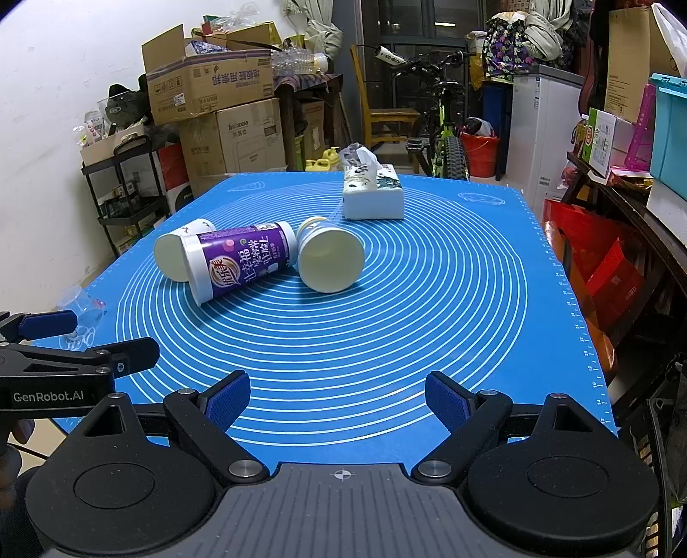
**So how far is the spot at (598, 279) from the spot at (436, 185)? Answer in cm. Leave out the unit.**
55.2

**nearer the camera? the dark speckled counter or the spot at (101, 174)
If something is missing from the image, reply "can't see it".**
can't see it

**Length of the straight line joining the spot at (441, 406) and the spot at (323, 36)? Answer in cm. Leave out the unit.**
211.2

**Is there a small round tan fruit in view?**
nope

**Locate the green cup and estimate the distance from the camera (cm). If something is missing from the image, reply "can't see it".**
can't see it

